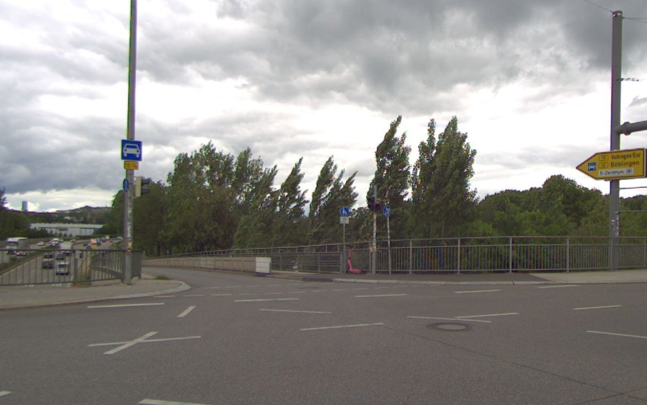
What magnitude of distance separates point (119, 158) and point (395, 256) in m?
13.8

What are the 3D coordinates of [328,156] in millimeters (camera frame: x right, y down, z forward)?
(331, -2737, 31461)

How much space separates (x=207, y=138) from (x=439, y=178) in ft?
196

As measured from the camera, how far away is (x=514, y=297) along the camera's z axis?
11.8 metres

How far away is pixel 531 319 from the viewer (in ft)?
28.3

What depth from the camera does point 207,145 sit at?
75.5 m

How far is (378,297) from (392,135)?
1406cm

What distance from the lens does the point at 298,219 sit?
1404 inches

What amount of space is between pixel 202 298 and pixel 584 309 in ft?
26.9

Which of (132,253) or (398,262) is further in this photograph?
(398,262)

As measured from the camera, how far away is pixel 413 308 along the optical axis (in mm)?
10060

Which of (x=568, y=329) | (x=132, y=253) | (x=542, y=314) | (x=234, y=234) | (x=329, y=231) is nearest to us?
(x=568, y=329)

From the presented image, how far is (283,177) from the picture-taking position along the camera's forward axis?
1416 inches

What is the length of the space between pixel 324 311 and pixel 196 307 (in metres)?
2.62

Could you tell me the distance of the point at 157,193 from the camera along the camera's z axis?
3068 inches

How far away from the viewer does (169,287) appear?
45.7 ft

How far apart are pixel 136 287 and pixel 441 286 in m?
8.31

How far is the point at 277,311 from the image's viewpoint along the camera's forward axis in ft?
32.1

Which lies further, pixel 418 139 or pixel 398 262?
pixel 398 262

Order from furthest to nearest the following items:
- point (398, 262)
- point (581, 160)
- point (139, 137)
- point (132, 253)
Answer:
point (398, 262)
point (581, 160)
point (132, 253)
point (139, 137)

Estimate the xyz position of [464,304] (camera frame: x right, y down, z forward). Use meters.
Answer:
(3.03, 2.09, 10.76)

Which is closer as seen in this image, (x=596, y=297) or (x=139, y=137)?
(x=596, y=297)

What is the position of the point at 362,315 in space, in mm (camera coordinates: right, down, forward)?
(717, 1974, 9211)
